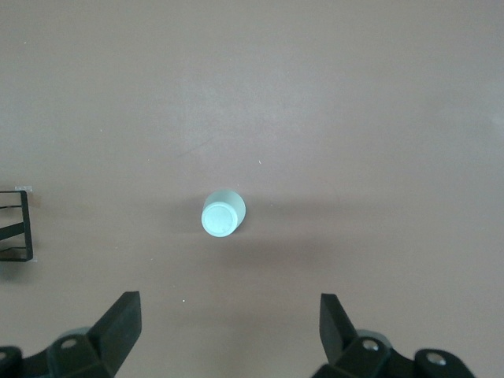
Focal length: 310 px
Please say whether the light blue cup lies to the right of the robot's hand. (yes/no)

No

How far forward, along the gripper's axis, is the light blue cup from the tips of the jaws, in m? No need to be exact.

About 0.31 m, forward only.

